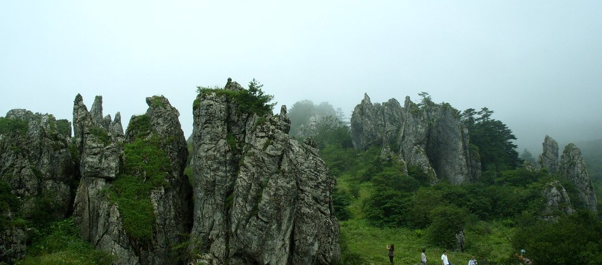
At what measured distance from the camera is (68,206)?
24.1m

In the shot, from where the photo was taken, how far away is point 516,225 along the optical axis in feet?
120

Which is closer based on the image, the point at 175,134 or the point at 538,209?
the point at 175,134

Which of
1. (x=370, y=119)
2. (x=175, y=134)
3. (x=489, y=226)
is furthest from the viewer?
(x=370, y=119)

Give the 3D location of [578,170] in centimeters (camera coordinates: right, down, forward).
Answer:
(4045, 552, 5025)

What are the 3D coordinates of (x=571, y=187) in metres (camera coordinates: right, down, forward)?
(35.90, 7.35, 45.78)

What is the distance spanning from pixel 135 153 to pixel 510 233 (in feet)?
115

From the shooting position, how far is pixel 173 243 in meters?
23.0

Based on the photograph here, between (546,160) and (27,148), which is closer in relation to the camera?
(27,148)

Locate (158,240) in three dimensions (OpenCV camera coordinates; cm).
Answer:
(-911, 690, 2209)

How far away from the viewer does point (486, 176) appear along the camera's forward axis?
52.8 metres

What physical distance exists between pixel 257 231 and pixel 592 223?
2020cm

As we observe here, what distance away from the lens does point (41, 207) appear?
22.5m

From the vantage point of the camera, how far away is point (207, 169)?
24.1 metres

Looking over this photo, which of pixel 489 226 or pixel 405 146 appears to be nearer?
pixel 489 226

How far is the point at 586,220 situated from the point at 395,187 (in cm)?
2368

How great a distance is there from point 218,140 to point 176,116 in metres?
5.23

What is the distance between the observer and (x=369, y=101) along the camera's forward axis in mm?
69125

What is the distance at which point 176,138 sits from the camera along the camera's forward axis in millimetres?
26688

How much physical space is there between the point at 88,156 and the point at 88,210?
349 cm

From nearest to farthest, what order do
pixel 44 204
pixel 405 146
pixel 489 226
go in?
pixel 44 204
pixel 489 226
pixel 405 146

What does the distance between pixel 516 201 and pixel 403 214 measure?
1574 cm

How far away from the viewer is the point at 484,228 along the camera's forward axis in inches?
1374
